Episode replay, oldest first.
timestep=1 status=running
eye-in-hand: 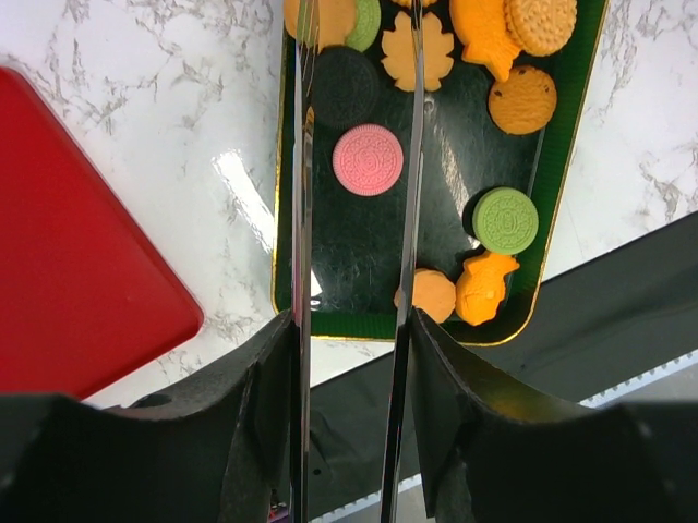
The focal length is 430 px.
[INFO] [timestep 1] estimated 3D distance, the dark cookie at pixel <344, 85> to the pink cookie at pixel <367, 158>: 4.6 cm
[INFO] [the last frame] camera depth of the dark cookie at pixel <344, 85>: 24.6 cm
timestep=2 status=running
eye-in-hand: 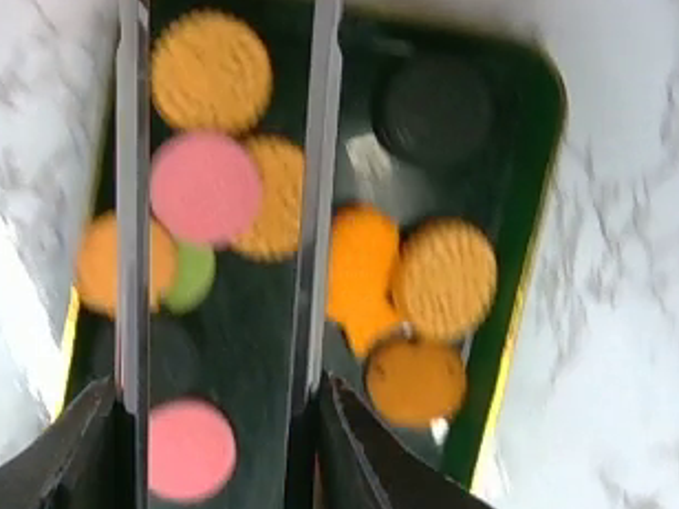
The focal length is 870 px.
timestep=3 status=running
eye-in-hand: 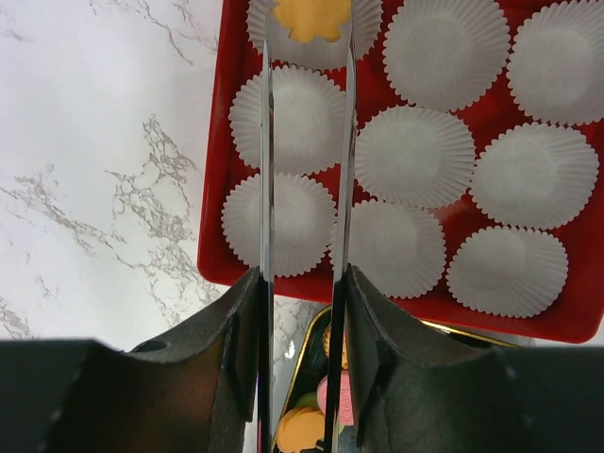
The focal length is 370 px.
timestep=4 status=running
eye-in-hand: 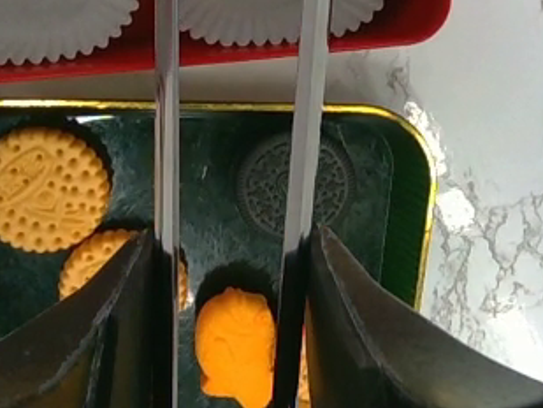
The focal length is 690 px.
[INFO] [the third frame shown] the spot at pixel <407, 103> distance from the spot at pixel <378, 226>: 8.1 cm
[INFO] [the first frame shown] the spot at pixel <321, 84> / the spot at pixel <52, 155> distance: 16.9 cm
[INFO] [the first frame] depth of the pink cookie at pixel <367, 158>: 27.0 cm
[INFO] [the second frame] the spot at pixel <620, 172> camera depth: 39.4 cm
